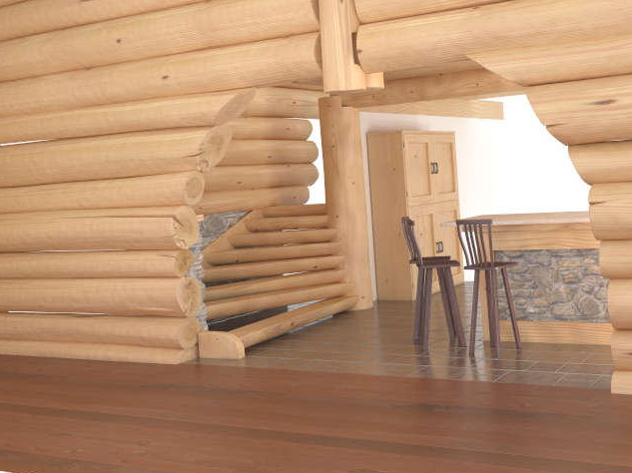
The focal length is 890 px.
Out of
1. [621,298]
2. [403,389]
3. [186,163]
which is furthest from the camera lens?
[186,163]

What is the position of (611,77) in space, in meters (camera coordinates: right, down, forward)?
(2.33, -1.25, 6.78)

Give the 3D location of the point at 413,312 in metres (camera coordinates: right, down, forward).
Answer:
(1.26, 0.98, 11.41)

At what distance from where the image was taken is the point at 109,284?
9816 millimetres

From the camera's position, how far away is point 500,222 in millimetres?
8889

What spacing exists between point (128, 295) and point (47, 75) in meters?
2.76

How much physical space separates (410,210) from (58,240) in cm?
484

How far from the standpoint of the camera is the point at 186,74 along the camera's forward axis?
29.4 feet

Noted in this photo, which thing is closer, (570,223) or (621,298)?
(621,298)

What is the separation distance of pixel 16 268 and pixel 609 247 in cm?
689

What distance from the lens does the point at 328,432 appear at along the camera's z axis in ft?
21.1

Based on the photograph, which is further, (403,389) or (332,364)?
(332,364)

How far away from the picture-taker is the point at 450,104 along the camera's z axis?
1516 centimetres

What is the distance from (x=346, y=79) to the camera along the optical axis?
7901mm

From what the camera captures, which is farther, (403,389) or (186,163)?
(186,163)

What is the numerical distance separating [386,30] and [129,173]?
11.5 feet

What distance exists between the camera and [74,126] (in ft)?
32.7

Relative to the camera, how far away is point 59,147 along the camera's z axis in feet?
33.3

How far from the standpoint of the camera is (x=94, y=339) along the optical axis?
10040mm

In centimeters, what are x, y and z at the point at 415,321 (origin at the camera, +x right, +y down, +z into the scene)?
(108, 92, 960)

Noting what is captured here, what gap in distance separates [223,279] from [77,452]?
5013 millimetres

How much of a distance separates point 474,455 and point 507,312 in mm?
3672

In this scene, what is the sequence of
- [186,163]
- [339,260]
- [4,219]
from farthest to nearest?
[339,260] > [4,219] > [186,163]
